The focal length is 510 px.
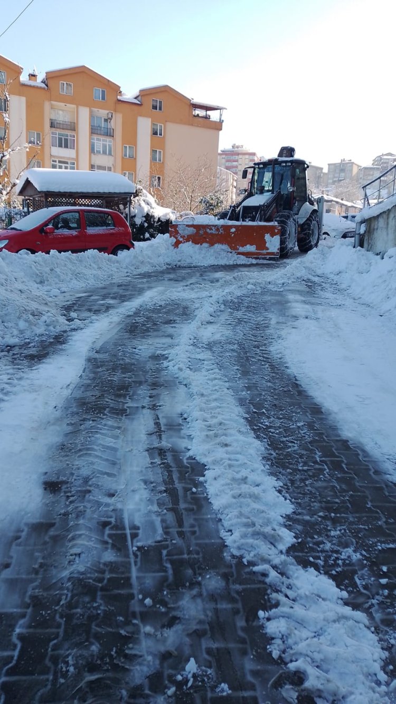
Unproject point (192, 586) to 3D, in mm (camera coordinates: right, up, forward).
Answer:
(-27, -1139, 2488)

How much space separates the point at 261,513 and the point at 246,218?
55.3 ft

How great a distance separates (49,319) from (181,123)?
180 ft

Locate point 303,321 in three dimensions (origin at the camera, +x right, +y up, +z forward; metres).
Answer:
(1.68, 0.49, 8.12)

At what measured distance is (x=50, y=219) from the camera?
13242 millimetres

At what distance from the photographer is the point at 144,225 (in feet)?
74.2

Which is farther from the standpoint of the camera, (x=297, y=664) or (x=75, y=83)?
(x=75, y=83)

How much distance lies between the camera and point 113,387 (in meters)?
5.10

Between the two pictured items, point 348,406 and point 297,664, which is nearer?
point 297,664

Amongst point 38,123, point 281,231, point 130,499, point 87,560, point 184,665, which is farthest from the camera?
point 38,123

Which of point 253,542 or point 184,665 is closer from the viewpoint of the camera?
point 184,665

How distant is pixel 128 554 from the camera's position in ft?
8.87

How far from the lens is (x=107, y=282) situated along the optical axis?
11938mm

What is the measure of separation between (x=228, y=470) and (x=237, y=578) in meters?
1.00

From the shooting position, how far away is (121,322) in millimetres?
7809

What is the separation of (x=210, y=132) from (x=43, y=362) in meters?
57.8

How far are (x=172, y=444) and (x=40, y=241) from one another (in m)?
10.4

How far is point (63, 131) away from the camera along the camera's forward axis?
50.8 m

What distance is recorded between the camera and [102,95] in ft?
171

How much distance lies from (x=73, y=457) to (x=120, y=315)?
478 centimetres

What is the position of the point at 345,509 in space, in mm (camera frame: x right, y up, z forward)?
(917, -976, 3184)

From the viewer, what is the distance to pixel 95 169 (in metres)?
52.7

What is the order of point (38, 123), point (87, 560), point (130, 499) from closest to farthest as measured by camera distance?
point (87, 560) < point (130, 499) < point (38, 123)
